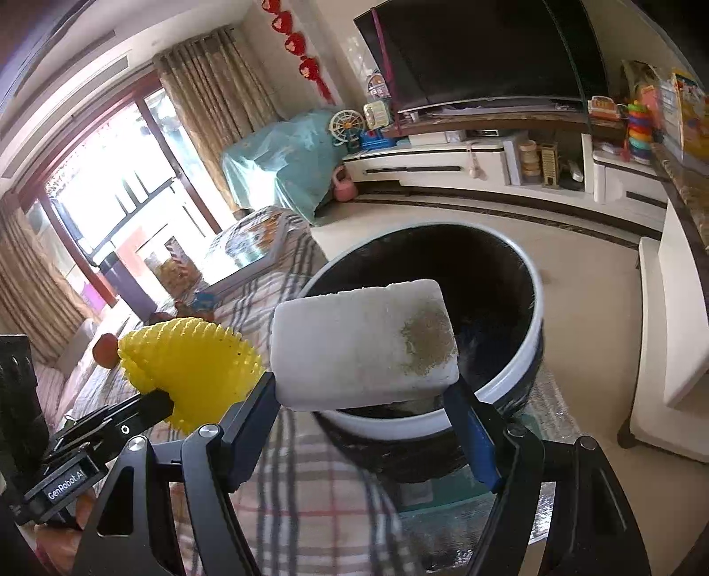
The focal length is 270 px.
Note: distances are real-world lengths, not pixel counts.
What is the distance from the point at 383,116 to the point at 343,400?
1.777 m

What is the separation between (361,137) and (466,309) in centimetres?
174.2

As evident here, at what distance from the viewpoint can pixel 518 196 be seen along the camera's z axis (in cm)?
102.6

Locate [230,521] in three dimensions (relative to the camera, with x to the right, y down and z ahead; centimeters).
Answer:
(-2.9, 4.8, 4.0)

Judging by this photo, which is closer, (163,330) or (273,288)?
(163,330)

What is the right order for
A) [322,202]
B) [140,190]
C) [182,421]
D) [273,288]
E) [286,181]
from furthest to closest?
[140,190] → [322,202] → [286,181] → [273,288] → [182,421]

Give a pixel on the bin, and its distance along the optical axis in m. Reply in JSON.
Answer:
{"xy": [527, 349], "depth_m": 0.128}

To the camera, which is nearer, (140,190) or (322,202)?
(322,202)

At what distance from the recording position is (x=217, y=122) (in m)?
1.861

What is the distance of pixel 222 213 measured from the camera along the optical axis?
7.733ft

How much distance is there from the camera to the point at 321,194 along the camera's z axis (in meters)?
1.772

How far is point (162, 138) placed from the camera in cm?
170.3

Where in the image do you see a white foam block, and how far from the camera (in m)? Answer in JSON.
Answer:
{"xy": [364, 346], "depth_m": 0.106}

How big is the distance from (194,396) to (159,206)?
4135 millimetres

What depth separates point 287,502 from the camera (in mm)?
135

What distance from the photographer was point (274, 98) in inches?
82.72

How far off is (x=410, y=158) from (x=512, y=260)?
137.6 cm

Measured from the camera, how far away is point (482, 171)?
3.505 feet

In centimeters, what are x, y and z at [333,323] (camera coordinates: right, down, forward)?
(-1.1, 0.8, 11.4)
